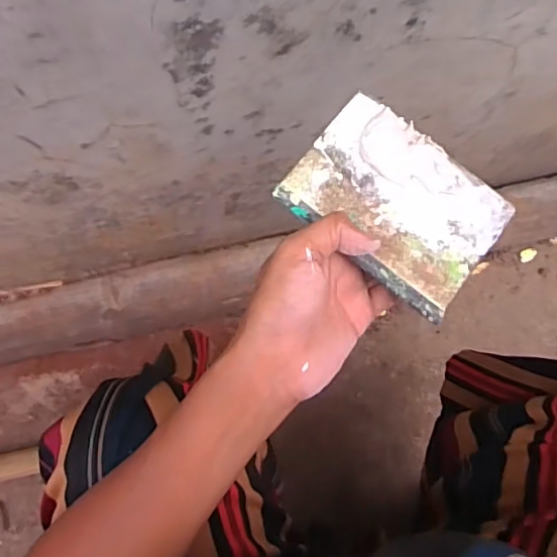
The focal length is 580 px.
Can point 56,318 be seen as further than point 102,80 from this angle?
Yes

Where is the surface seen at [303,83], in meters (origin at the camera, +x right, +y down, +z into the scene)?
(0.018, -0.139, 0.410)

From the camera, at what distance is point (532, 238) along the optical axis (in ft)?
2.603

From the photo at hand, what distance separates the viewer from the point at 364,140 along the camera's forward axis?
1.100 ft

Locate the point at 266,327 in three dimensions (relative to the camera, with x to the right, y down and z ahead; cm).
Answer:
(-0.6, 2.4, 28.4)

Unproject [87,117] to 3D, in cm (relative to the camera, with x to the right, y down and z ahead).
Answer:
(-12.8, -10.8, 38.7)

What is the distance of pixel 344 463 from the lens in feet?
2.365

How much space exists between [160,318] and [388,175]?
0.436 meters

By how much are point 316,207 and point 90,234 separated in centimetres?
32.9

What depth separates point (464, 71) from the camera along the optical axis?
0.457m

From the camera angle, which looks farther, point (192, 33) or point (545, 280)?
point (545, 280)

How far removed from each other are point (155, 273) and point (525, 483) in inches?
17.65

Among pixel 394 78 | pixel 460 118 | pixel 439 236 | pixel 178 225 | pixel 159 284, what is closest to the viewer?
pixel 439 236

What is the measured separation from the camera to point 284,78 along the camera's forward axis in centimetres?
39.8

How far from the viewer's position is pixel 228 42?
34.9 centimetres

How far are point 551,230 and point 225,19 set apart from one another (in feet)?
2.028

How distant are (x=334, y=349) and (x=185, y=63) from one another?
198mm

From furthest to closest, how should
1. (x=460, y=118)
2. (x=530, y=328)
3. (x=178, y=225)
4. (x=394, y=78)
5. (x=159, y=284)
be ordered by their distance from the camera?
(x=530, y=328), (x=159, y=284), (x=178, y=225), (x=460, y=118), (x=394, y=78)

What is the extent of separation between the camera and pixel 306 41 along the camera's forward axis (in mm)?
366

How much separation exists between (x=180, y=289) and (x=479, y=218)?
43.9 centimetres

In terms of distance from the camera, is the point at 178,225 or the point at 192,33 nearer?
the point at 192,33

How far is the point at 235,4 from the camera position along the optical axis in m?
0.320

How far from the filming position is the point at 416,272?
0.326 metres
